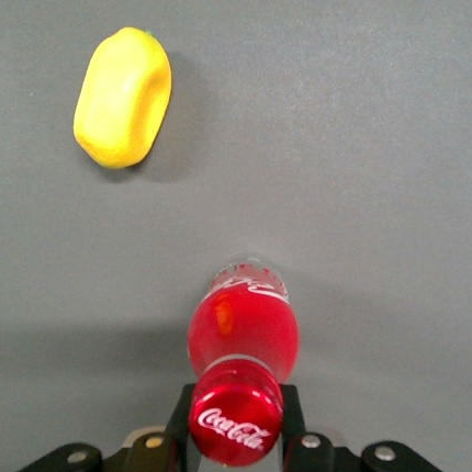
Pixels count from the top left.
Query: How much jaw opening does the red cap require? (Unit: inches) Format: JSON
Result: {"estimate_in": 1.0}
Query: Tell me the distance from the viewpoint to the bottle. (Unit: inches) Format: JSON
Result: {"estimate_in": 6.7}
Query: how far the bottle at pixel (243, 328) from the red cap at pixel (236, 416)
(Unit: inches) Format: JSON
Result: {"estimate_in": 2.1}
